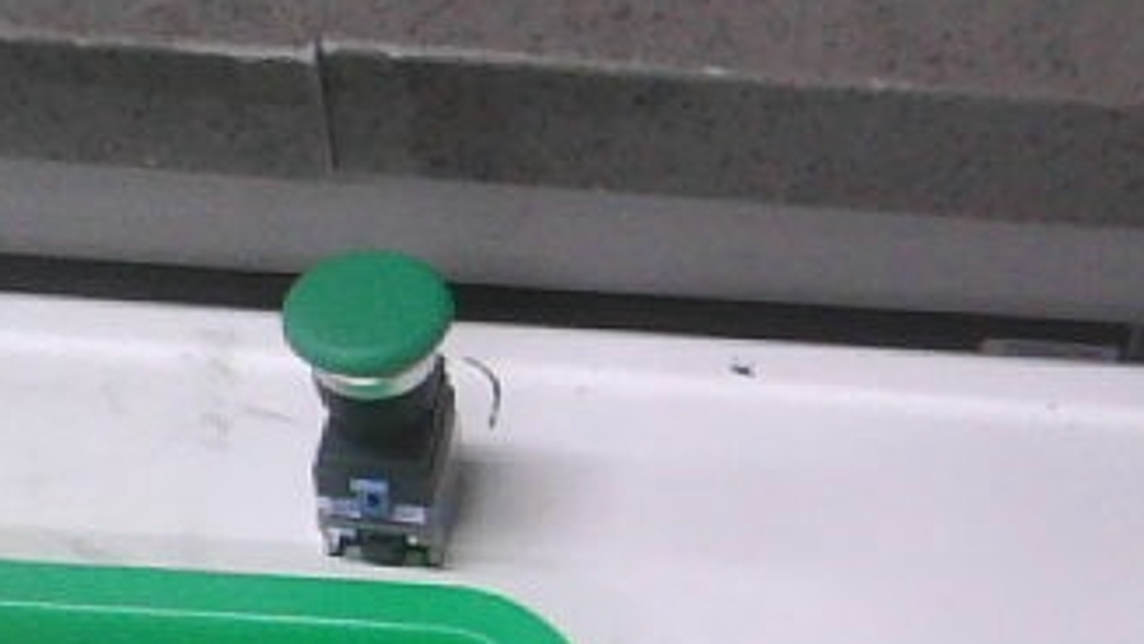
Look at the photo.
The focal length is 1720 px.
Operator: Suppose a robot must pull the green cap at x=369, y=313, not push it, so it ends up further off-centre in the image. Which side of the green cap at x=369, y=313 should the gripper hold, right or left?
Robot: left
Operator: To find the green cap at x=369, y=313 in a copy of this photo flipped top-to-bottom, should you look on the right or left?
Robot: left
